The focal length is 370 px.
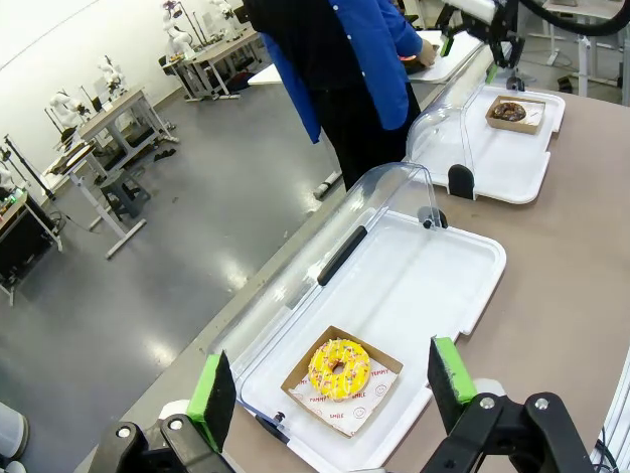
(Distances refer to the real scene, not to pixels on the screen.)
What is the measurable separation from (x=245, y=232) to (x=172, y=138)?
2554 mm

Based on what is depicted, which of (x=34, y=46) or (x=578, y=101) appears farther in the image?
(x=34, y=46)

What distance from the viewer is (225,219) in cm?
261.8

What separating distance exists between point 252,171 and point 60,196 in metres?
3.86

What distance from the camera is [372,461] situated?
0.41 metres

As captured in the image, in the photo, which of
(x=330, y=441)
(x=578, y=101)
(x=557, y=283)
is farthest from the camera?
(x=578, y=101)

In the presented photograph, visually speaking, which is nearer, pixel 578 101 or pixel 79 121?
pixel 578 101

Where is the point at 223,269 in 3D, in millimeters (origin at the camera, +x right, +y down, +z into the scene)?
(-578, 207, 2257)

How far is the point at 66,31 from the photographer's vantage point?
12.317 feet

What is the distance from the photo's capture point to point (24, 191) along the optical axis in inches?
134.07

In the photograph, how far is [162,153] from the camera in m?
4.07

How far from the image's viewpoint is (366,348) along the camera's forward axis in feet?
1.73

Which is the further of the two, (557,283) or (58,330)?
(58,330)

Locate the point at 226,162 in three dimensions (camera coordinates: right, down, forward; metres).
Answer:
(-0.816, -0.687, 3.268)

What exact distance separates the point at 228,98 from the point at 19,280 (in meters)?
3.69

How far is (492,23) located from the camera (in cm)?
43.1

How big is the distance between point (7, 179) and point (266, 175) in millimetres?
3361

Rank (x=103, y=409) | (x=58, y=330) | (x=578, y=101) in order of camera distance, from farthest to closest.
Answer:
(x=58, y=330)
(x=103, y=409)
(x=578, y=101)

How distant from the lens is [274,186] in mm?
2699

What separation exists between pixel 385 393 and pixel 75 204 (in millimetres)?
4990

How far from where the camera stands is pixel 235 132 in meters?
3.70

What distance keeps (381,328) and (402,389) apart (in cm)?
11.2

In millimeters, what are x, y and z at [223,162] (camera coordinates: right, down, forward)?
(-850, -692, 3289)
